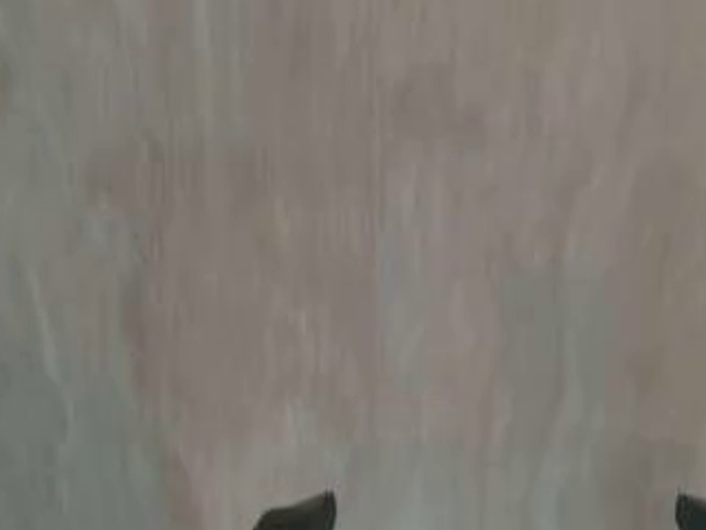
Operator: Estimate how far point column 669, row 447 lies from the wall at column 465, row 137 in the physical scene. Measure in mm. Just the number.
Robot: 151
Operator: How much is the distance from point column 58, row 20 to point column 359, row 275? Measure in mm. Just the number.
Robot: 138
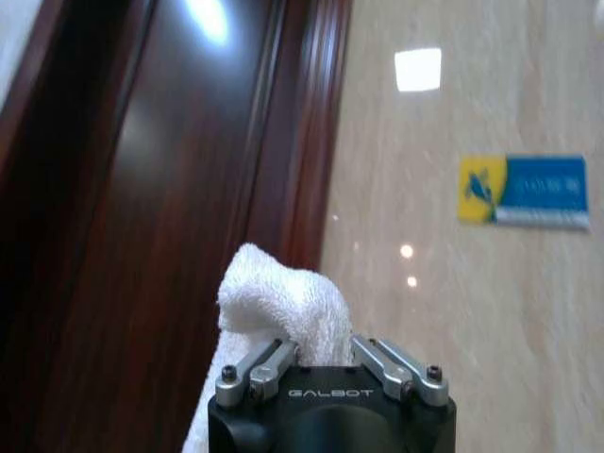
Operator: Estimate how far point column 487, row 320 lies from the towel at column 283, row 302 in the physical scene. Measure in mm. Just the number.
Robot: 244
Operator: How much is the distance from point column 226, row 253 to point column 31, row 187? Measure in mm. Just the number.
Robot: 527
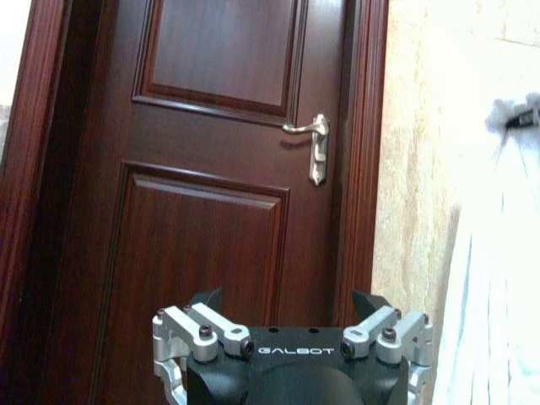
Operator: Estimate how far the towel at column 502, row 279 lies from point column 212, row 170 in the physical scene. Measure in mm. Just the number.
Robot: 708
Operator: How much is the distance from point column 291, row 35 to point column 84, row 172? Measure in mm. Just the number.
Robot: 604
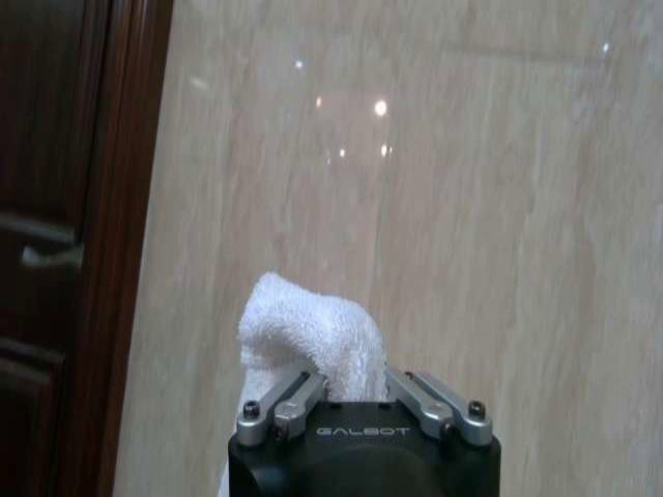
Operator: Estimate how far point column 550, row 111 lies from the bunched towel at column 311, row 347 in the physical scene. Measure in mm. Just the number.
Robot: 281
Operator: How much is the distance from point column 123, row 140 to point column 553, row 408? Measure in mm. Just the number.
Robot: 466
